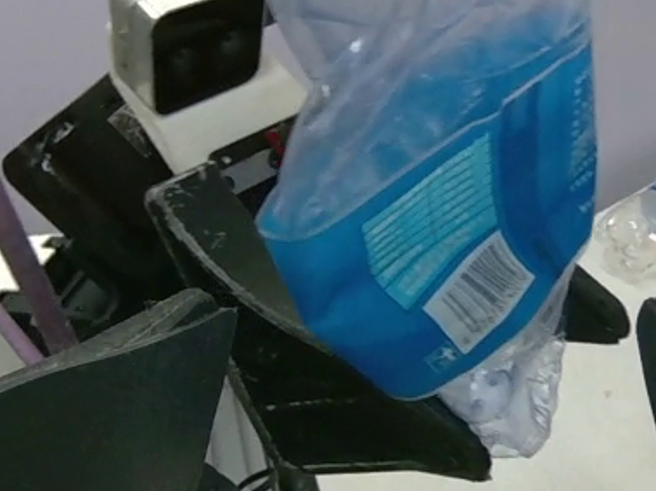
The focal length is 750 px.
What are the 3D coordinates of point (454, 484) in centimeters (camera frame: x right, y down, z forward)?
(9.9, 18.6, 58.2)

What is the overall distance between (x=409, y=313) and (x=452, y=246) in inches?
0.71

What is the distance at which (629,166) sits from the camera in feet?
2.663

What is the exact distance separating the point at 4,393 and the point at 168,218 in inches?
5.17

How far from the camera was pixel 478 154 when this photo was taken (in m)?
0.143

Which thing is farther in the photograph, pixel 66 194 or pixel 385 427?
pixel 66 194

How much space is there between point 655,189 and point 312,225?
2.005 feet

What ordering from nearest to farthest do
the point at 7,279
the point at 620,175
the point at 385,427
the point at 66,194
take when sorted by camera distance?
the point at 385,427, the point at 66,194, the point at 7,279, the point at 620,175

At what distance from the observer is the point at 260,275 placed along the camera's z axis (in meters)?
0.223

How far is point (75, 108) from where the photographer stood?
309 millimetres

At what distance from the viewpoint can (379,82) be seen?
131 millimetres

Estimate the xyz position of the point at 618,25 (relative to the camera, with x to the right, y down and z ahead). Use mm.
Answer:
(300, -228, 734)

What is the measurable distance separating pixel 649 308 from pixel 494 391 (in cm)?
5.8

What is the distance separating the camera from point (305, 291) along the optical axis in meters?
0.156

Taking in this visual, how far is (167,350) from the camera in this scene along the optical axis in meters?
0.123

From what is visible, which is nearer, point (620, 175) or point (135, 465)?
point (135, 465)

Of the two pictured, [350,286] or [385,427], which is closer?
[350,286]

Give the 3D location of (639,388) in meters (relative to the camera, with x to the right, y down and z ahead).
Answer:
(0.247, 0.114, 0.570)

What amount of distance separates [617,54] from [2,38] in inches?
22.46

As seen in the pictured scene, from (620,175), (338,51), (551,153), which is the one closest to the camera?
(338,51)

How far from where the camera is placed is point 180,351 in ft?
0.422

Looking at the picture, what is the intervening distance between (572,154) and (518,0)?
42mm

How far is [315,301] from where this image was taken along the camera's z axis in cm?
15.7
